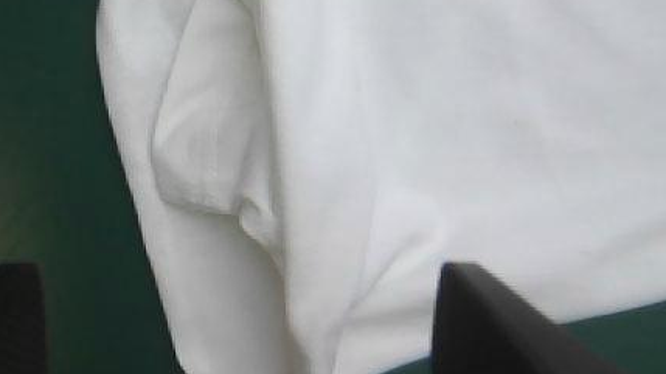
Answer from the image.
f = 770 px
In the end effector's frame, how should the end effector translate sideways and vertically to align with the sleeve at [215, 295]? left: 8 millimeters, down: 85 millimeters
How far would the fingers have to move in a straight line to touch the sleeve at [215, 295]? 157 millimeters
